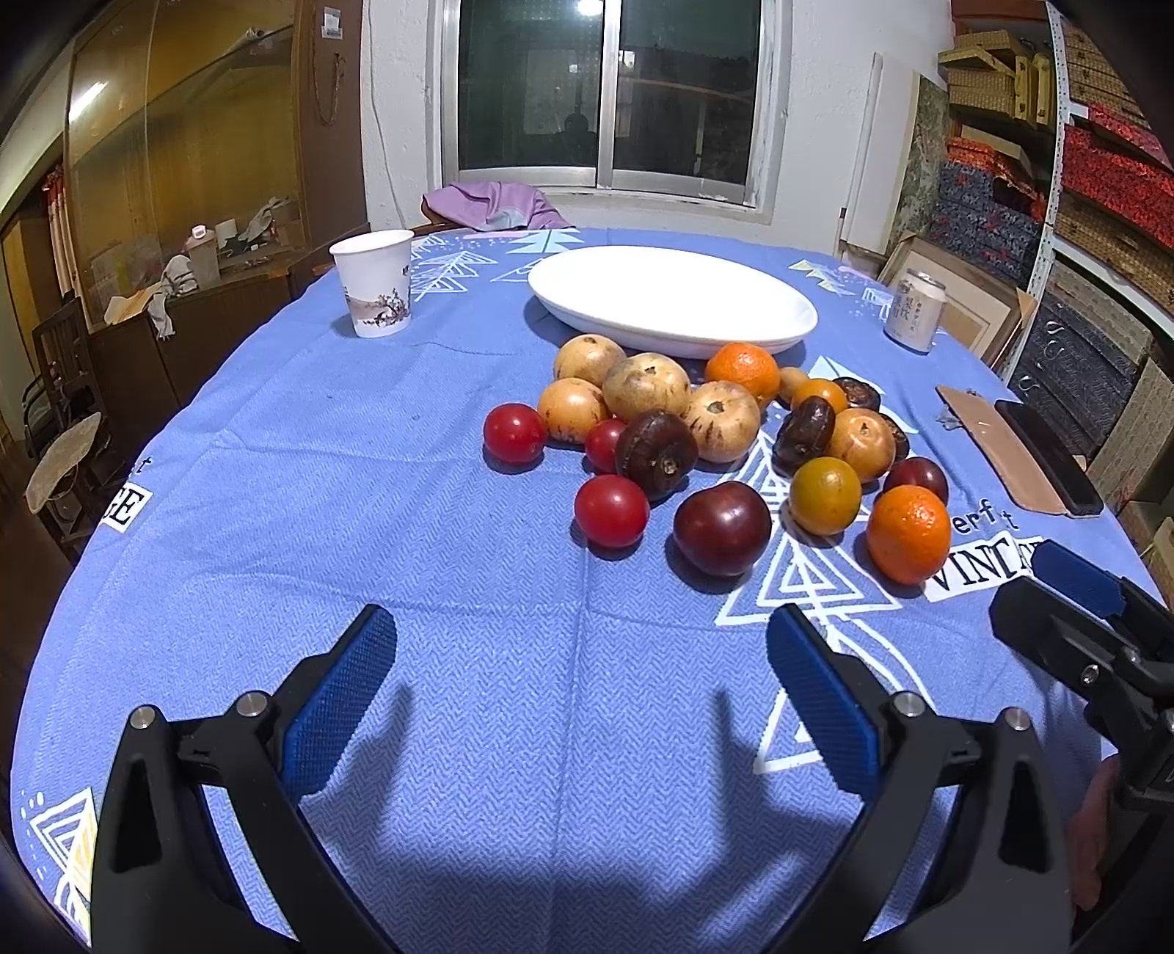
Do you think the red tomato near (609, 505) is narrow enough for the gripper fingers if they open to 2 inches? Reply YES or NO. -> YES.
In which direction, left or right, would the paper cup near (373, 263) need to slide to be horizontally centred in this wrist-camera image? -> right
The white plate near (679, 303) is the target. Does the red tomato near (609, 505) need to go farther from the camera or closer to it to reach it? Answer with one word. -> farther
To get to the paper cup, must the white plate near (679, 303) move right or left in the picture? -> left
